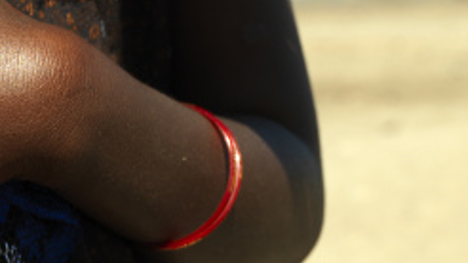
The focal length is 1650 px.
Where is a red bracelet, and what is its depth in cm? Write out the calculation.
Location: (225, 197)
Edge pixels: (195, 242), (233, 134)
Size in pixels = sqrt((233 - 195)^2 + (242 - 134)^2) = 114 px
Real size ≈ 4.8 cm
Depth = focal length * real size / size in pixels = 1650 * 4.8 / 114 = 69.5 cm
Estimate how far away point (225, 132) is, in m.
0.688
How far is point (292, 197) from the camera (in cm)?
72.0
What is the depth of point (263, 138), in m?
0.711
